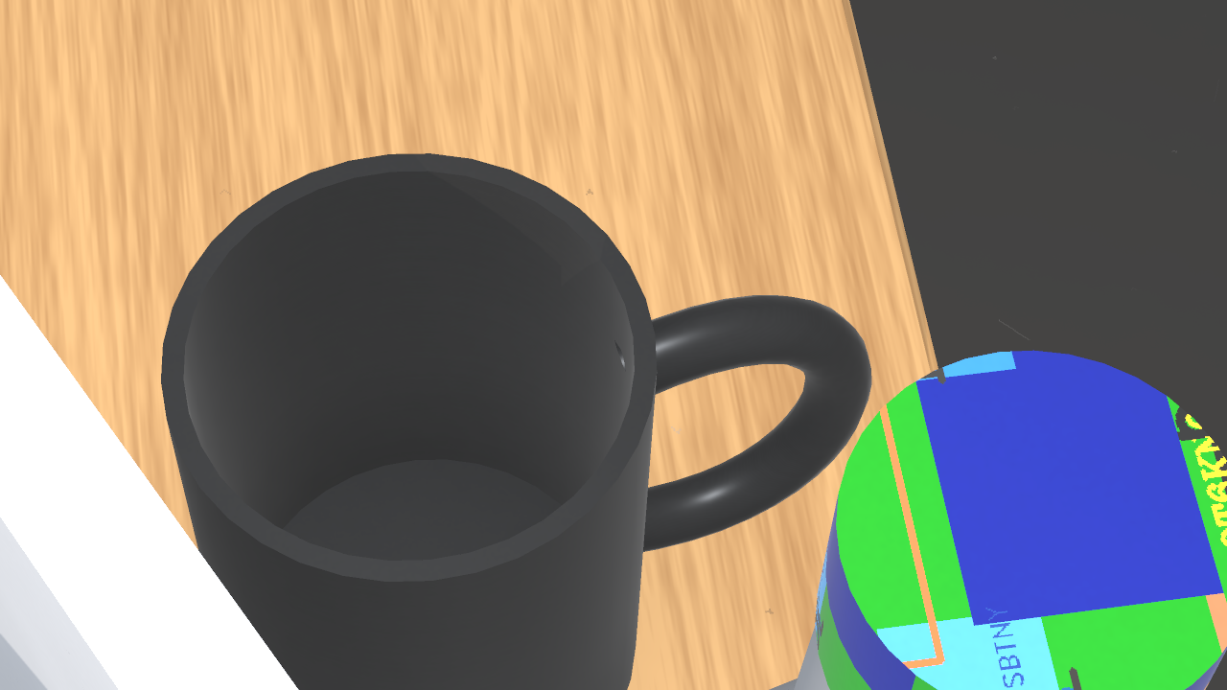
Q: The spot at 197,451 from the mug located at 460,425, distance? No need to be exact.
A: 4 inches
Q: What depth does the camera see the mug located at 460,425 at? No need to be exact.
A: 17 inches
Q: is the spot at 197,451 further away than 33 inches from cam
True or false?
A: false
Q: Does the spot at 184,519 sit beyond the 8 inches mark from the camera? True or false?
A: true
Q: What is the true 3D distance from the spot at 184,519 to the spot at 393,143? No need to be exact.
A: 3 inches
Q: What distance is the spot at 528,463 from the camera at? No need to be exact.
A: 18 inches
